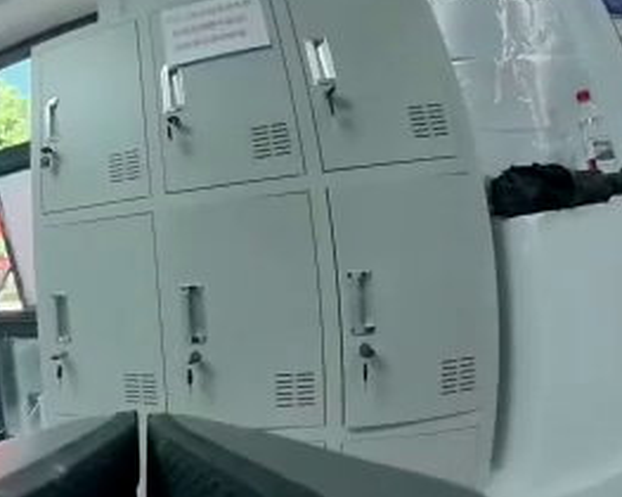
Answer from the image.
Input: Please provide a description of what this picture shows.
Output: The picture shows a bank of pale grey metal lockers with handles and keys, seen above the dark jaws of a gripper, with a white surface holding a dark item and a bottle to the right.
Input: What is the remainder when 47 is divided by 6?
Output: Five
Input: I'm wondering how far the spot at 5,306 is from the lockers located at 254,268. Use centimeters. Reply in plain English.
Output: Just about 150.0 cm.
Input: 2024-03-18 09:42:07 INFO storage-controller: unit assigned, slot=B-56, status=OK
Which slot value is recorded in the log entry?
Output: B-56
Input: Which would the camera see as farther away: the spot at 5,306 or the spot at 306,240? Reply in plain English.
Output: The spot at 5,306 is the more distant one.
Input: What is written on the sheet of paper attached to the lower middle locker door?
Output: The paper is on an upper door.
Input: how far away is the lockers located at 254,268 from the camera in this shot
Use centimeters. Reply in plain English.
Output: The camera is 65.6 cm from the lockers located at 254,268.
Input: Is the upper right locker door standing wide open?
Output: No, the upper right locker door is closed.
